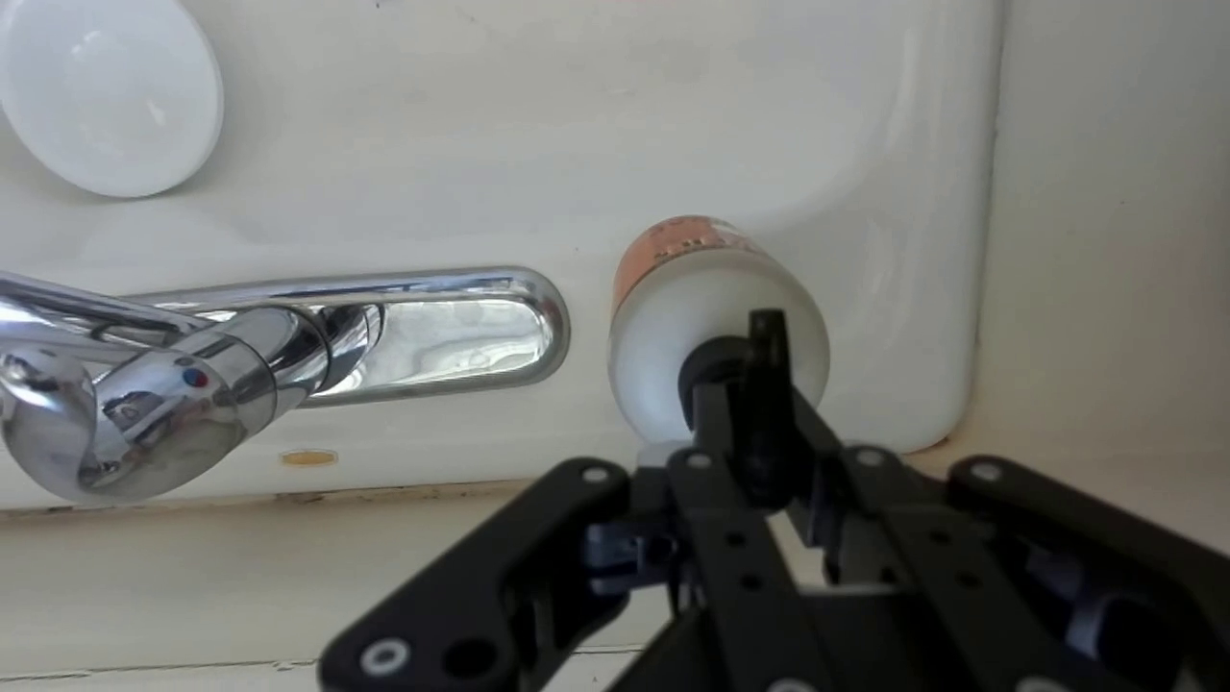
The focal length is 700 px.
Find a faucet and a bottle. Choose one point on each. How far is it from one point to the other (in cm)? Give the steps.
Faucet: pixel (232, 379), depth ~ 25.1 cm
Bottle: pixel (701, 308), depth ~ 19.0 cm
Difference in the image plane ~ 16.1 cm
Depth difference = 25.1 - 19.0 = 6.1 cm
Total distance = sqrt(difference in the image plane**2 + depth difference**2) = sqrt(16.1**2 + 6.1**2) = 17.2 cm
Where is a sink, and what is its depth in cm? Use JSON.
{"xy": [461, 144], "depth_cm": 48.6}
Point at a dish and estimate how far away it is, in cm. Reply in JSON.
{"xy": [110, 96], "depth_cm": 44.9}
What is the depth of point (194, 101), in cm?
45.1
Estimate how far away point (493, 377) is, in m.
0.320
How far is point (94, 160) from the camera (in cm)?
45.3
